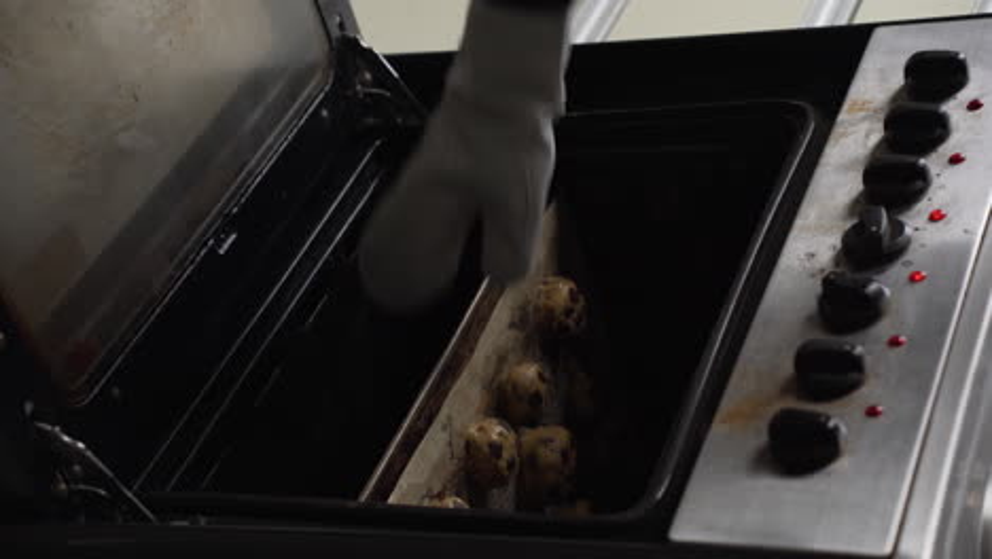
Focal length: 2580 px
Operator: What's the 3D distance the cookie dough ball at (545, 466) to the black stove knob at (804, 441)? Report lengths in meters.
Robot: 0.30 meters.
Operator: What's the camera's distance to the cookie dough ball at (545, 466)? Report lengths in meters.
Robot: 1.68 meters.
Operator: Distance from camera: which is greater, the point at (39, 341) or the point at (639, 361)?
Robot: The point at (639, 361).
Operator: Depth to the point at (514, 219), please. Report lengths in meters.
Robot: 1.26 meters.
